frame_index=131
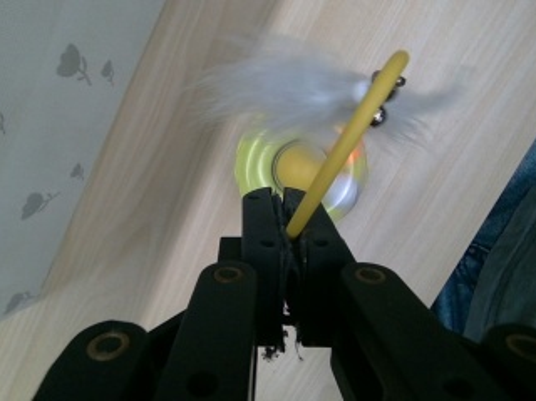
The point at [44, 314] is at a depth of 12.2 in.
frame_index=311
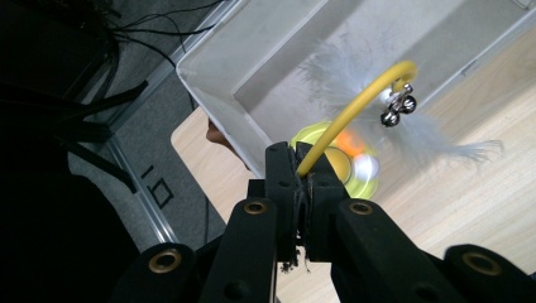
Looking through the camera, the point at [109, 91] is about 59.3 in away.
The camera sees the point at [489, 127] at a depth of 17.4 in.
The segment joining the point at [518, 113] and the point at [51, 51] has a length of 66.4 in.
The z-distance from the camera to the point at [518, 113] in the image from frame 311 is 17.0 in.
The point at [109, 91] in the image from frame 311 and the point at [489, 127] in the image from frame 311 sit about 65.3 in from each other.
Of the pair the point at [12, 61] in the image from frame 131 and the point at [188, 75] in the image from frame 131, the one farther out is the point at [188, 75] in the image from frame 131.
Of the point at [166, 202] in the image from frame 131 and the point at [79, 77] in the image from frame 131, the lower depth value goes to the point at [79, 77] in the image from frame 131.
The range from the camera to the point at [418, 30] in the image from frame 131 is 10.8 in.
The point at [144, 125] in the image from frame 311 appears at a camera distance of 56.0 in.
